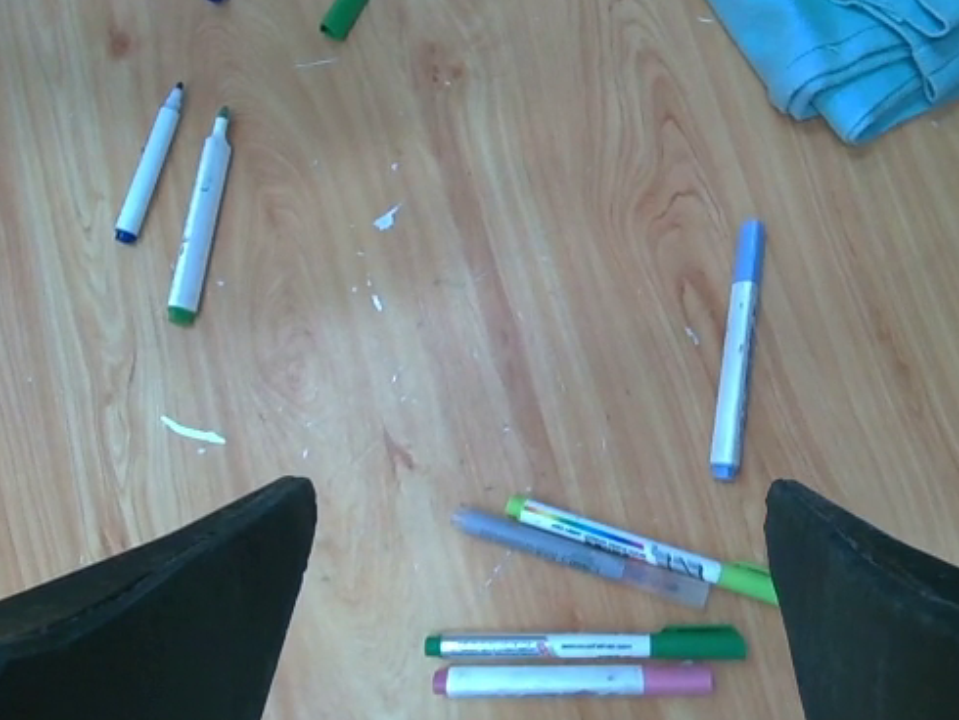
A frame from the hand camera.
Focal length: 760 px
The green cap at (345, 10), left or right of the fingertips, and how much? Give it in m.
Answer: Probably 0.108 metres left.
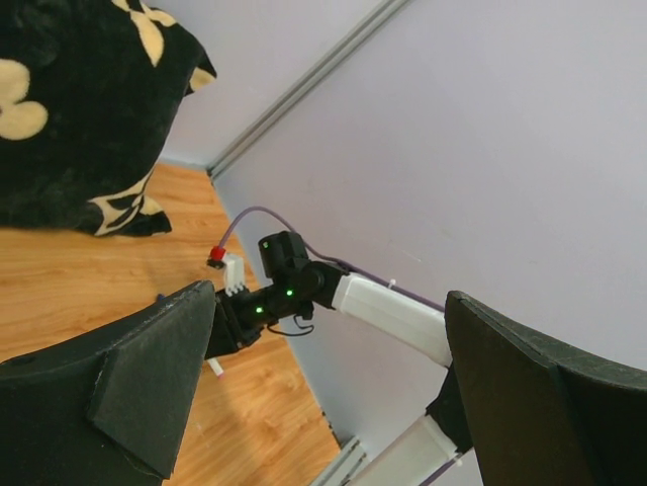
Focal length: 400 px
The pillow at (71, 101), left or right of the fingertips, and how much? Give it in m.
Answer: Probably 0.289 metres left.
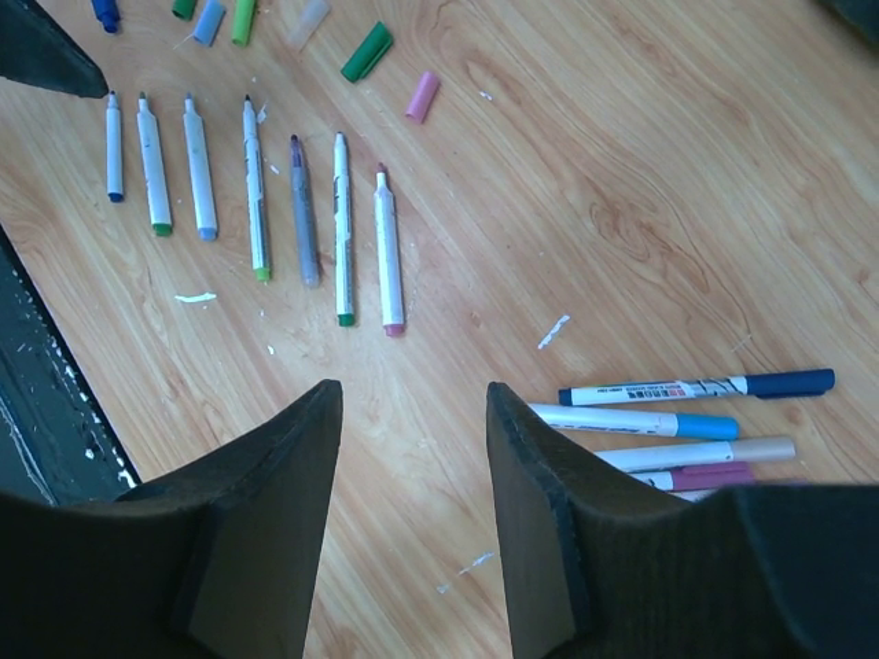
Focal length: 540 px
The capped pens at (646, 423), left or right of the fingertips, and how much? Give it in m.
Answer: Probably 0.123 metres right.
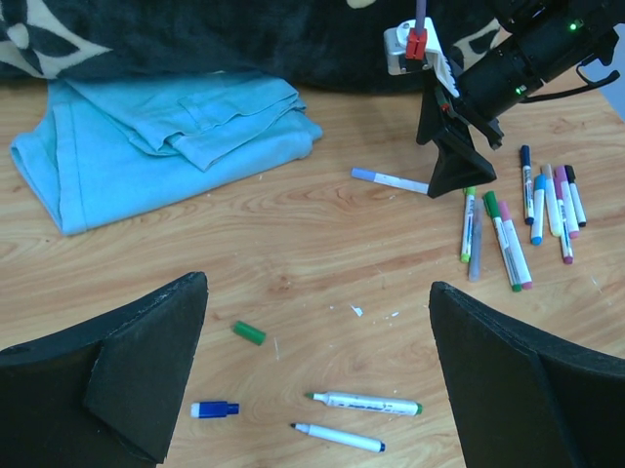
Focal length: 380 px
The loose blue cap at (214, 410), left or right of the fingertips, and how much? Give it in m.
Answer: Probably 0.088 metres left.
